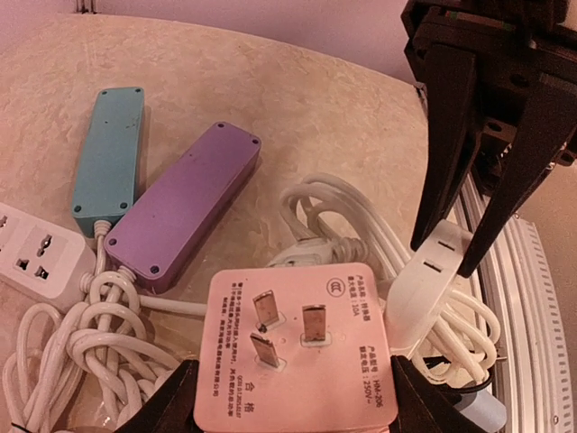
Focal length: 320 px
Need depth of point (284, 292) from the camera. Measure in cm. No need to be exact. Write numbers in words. Eleven centimetres.
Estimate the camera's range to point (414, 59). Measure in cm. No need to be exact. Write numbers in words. Eleven centimetres.
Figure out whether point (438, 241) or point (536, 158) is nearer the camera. Point (536, 158).
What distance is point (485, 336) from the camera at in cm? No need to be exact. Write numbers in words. Fifteen centimetres.
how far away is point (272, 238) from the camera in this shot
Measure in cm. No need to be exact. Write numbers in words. Twenty-six centimetres.
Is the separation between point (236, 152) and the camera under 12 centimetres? No.
